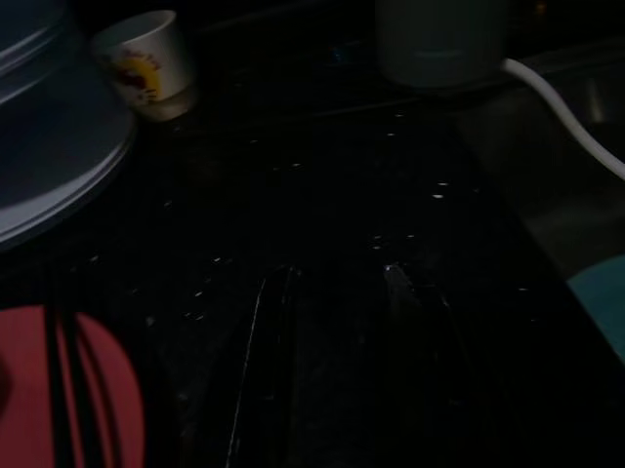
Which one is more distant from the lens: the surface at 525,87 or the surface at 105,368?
surface at 525,87
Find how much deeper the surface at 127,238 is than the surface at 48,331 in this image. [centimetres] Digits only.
7.1
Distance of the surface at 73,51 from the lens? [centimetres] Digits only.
31.2
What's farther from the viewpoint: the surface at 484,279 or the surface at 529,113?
surface at 529,113
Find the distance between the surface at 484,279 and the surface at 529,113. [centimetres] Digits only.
23.6
